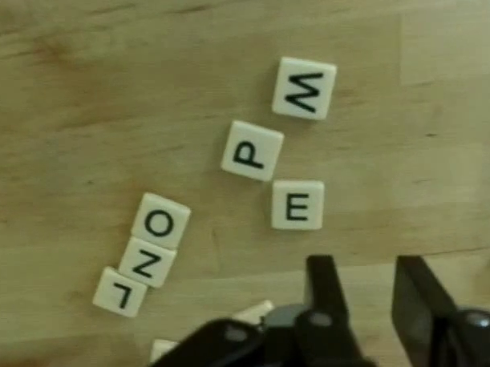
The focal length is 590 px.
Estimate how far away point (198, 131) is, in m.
0.21
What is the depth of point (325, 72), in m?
0.20
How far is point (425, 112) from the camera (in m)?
0.20
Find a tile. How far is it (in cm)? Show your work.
Position in the image: (305, 78)
Edges: (299, 117), (309, 60)
Apparent span = √((309 − 299)² + (117 − 60)²) = 58 px
True span ≈ 1.9 cm
Distance from the camera = focal length × true span / apparent span = 590 × 1.9 / 58 = 19.3 cm
